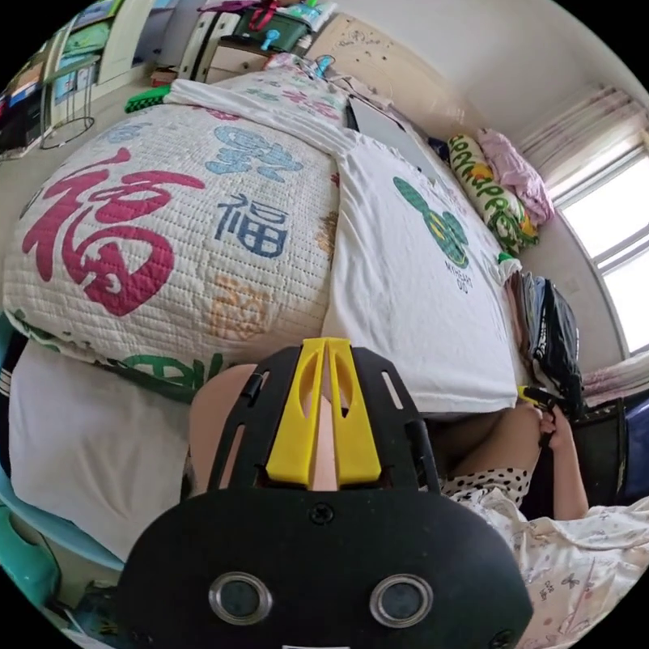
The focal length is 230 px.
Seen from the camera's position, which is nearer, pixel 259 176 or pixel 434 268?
pixel 259 176

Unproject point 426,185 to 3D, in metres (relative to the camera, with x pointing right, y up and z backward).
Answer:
(0.437, 0.606, -0.833)

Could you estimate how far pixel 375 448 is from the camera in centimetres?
6.6

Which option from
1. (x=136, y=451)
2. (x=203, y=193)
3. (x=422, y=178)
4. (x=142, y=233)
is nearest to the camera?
(x=142, y=233)

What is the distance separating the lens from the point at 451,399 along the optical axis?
40.3cm

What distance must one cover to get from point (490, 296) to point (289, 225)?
78.8 centimetres

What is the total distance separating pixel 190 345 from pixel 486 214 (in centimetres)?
230.1

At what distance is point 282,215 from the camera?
363 mm

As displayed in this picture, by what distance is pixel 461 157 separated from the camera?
5.887 feet

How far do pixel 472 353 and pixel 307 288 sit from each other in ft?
1.456

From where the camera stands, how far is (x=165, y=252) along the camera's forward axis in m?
0.243

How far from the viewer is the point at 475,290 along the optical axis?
658 mm

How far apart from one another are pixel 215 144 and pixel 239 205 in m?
0.206

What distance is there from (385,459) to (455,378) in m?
0.442

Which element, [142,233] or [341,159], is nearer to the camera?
[142,233]

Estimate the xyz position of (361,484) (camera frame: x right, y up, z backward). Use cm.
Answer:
(1.1, -4.8, -5.8)

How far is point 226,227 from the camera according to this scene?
294mm

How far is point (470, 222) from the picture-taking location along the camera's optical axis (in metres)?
1.162

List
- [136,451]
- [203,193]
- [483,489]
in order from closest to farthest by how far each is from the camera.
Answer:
[203,193] < [136,451] < [483,489]

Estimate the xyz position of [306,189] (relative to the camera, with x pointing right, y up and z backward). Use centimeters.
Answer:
(-3.9, 29.0, -44.4)

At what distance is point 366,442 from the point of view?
2.69 inches

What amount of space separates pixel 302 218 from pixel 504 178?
7.256ft

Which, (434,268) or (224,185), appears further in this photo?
(434,268)
